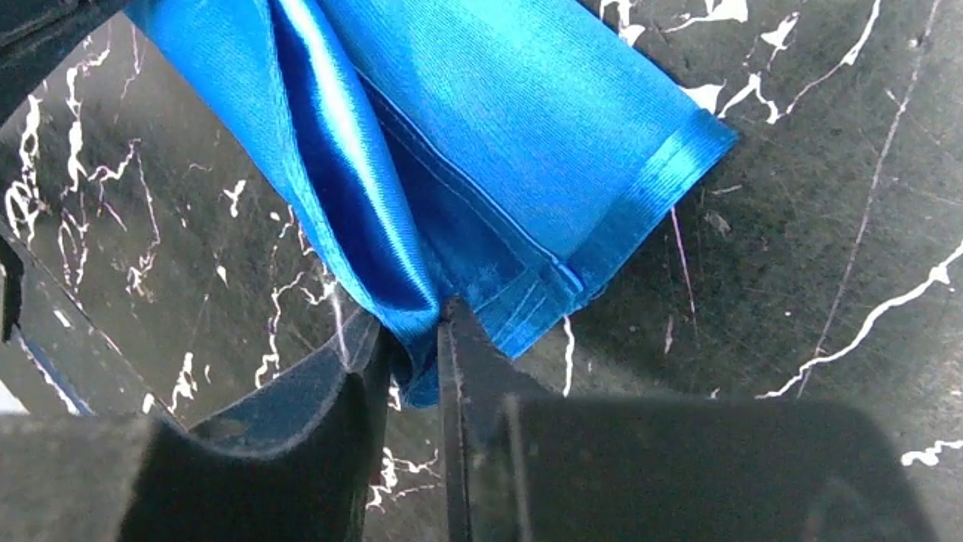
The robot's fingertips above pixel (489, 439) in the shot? Yes
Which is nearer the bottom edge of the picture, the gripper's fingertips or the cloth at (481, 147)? The gripper's fingertips
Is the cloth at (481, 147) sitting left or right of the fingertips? Right
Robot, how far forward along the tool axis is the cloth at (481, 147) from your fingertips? 32 millimeters
